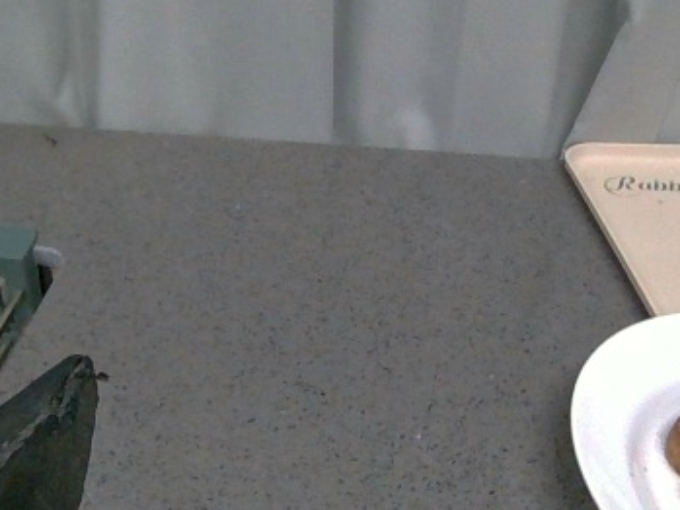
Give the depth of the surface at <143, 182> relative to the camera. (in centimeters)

61.6

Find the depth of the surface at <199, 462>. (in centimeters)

38.6

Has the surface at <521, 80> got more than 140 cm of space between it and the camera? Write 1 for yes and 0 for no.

0

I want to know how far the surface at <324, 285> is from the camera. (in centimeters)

51.7

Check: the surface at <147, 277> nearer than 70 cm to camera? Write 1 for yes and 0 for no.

1

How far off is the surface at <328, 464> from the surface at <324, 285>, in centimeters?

15.2

